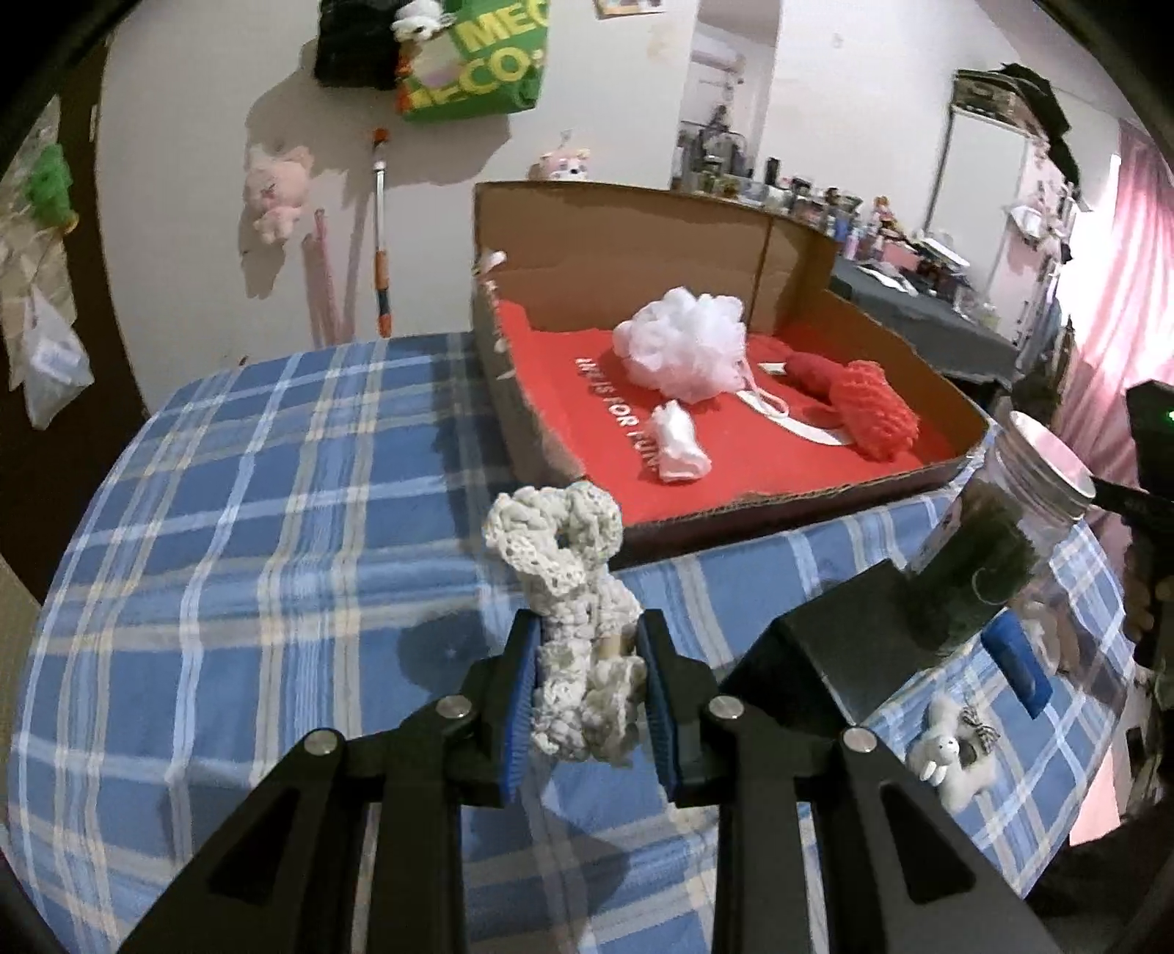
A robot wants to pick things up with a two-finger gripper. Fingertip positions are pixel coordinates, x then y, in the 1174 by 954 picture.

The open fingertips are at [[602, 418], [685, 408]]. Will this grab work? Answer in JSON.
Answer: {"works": false, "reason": "misses"}

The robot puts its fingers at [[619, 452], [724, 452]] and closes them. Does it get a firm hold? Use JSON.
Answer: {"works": true}

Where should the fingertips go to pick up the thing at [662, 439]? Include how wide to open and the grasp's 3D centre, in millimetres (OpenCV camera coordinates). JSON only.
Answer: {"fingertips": [[631, 455], [711, 451]], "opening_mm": 52, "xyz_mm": [50, -33, 259]}

